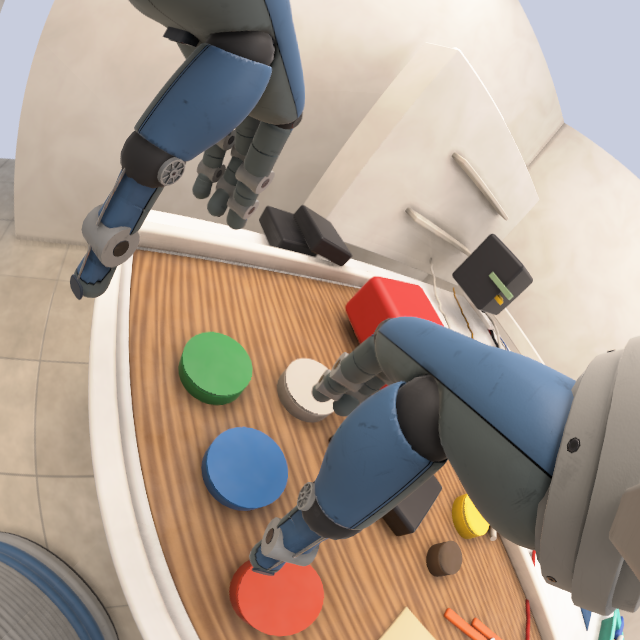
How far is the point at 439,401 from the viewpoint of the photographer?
0.330ft

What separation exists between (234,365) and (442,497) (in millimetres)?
504

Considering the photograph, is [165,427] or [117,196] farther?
[165,427]

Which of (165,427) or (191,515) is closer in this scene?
(191,515)

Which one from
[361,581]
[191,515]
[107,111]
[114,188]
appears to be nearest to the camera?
[114,188]

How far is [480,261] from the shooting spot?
109.9 centimetres

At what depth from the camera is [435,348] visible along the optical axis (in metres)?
0.122

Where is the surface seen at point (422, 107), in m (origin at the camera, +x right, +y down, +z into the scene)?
(0.325, -0.673, 0.714)

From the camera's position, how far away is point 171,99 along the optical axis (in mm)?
98

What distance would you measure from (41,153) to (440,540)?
1.902 m

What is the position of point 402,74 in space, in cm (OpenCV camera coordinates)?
(28.2, -83.8, 72.0)

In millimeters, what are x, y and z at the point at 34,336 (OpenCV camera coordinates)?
(-1161, 67, 781)

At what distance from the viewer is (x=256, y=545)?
0.161 metres

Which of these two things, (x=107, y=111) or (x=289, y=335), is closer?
(x=289, y=335)

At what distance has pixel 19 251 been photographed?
89.1cm

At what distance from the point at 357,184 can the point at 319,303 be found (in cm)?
46.8

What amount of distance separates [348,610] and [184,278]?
0.627 m

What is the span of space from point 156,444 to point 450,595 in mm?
578

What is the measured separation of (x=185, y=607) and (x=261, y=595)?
90 mm

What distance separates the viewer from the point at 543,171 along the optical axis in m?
1.851

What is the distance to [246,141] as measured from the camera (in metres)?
0.235

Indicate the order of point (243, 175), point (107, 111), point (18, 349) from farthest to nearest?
1. point (107, 111)
2. point (18, 349)
3. point (243, 175)

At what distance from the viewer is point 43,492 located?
50.7cm
